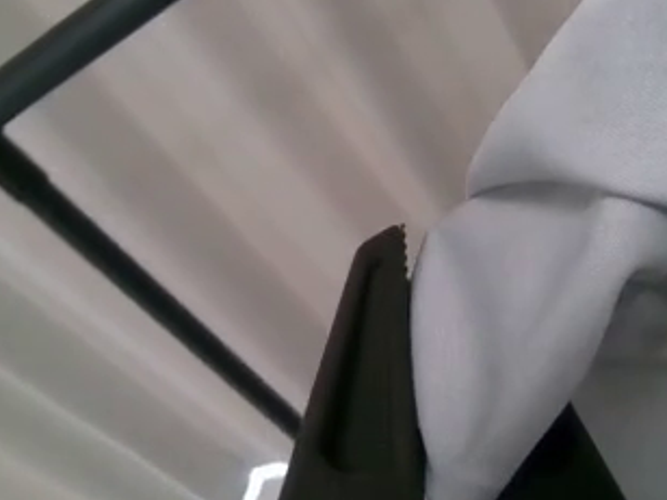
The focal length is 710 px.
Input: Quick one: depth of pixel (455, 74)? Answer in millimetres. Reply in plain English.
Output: Pixel (455, 74) has a depth from the camera of 1084 millimetres.
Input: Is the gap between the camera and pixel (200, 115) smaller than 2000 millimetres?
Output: Yes.
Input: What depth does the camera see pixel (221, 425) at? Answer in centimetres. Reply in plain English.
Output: The estimated depth of pixel (221, 425) from the camera is 147.5 centimetres.
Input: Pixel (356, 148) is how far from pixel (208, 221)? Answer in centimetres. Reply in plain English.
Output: The real-world distance between pixel (208, 221) and pixel (356, 148) is approximately 27.5 centimetres.
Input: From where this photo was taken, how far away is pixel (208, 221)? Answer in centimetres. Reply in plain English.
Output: The z-distance from the camera to pixel (208, 221) is 118.2 centimetres.
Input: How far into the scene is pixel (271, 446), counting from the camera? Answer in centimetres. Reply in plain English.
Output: Seen from the camera, pixel (271, 446) lies at a depth of 151.4 centimetres.
